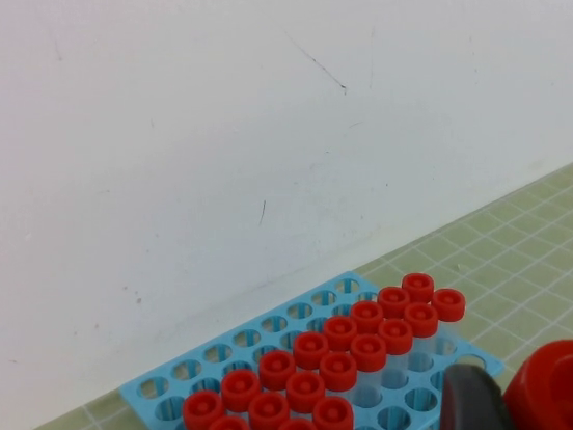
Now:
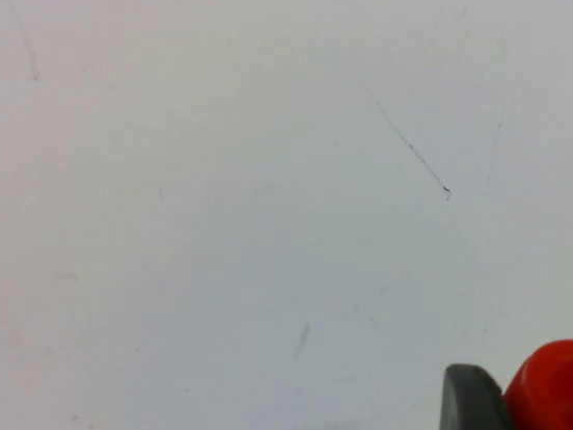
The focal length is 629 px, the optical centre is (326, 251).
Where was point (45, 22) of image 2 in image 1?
[61, 23]
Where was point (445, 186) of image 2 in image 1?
[342, 84]
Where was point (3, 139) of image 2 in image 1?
[48, 107]
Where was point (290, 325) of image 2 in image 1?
[252, 203]
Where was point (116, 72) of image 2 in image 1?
[111, 47]
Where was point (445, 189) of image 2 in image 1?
[342, 86]
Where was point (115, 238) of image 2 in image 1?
[129, 161]
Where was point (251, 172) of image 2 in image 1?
[209, 99]
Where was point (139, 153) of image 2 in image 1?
[134, 100]
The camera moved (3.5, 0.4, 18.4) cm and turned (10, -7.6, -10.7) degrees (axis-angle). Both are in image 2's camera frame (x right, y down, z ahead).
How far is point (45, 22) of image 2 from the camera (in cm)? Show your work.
In image 1: (61, 23)
Lens distortion: small
With the camera's turn undone = (61, 23) rotated by (-10, 7.6, 10.7) degrees = (197, 114)
Shift in x = 197 - 45 = 152 px
Pixels from centre = 197 - 326 = -129 px
Depth = (focal length · move right - pixels from centre · move ahead) / shift = (629 · 3.5 - (-129) · 18.4) / 152 = (2201.5 - (-2373.6)) / 152 = 4575.1 / 152 = 30.1 cm
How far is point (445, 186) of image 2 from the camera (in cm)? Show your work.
In image 1: (342, 84)
Lens distortion: small
With the camera's turn undone = (342, 84) rotated by (-10, 7.6, 10.7) degrees = (445, 209)
Shift in y = 209 - 186 = 23 px
Pixels from centre = 209 - 251 = -42 px
Depth = (focal length · move down - pixels from centre · move ahead) / shift = (629 · 0.4 - (-42) · 18.4) / 23 = (251.6 - (-772.8)) / 23 = 1024.4 / 23 = 44.5 cm
